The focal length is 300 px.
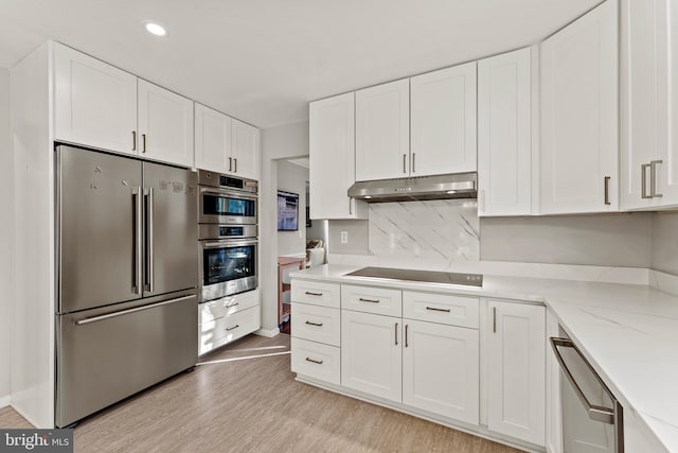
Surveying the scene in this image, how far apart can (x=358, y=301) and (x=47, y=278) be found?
2016 millimetres

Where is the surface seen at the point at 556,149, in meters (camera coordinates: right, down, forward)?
(1.33, -0.47, 1.82)

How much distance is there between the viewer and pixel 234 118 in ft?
10.6

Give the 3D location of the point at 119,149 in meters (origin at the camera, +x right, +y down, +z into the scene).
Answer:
(-1.60, -0.56, 2.17)

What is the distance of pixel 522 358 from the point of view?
1700 mm

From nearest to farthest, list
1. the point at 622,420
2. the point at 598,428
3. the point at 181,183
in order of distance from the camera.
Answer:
the point at 622,420, the point at 598,428, the point at 181,183

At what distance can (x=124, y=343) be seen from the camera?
86.1 inches

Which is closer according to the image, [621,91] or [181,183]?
[621,91]

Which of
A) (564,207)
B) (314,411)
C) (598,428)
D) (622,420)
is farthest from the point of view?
(314,411)

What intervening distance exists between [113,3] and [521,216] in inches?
113

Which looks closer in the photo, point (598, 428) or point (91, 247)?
point (598, 428)

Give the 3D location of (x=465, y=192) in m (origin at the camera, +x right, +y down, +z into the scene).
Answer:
(0.93, -0.25, 2.19)

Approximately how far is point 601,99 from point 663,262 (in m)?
1.02

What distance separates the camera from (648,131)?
1287 mm

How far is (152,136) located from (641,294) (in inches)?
136

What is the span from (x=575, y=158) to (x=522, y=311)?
94cm

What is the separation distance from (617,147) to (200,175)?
3029 millimetres

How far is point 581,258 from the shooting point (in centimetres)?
204

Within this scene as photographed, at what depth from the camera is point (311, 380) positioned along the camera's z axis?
2.51m

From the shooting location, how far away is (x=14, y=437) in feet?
5.97

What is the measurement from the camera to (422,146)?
2285 mm

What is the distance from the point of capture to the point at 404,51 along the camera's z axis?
6.64ft

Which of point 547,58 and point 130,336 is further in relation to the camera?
point 130,336
